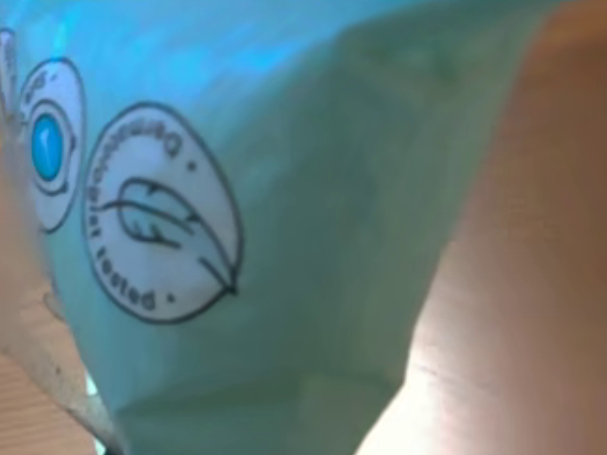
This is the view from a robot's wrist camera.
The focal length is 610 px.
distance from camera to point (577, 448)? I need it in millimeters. Its depth is about 197 millimeters.
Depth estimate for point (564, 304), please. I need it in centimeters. About 17.5 centimeters.
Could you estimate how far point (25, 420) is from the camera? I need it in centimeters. About 19.4 centimeters from the camera.
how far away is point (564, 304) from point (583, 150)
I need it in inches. The distance is about 1.7 inches.
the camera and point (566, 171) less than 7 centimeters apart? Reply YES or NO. NO
